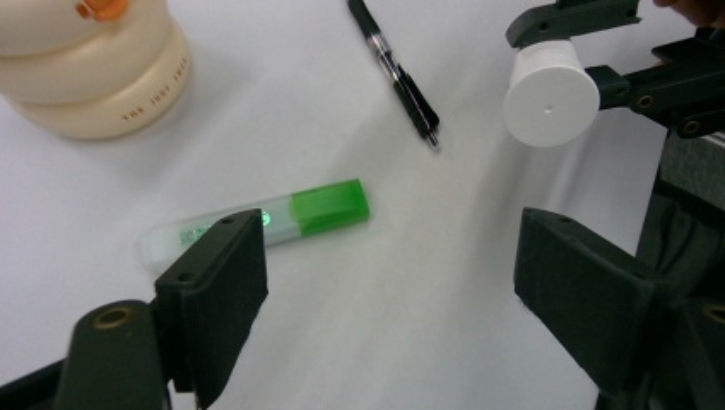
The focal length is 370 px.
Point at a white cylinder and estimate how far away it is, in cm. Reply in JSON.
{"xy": [553, 96], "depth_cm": 14.5}
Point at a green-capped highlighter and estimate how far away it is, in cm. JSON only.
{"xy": [313, 210], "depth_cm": 20.0}
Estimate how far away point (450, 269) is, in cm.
20.6
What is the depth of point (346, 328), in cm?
19.1
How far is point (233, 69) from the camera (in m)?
0.252
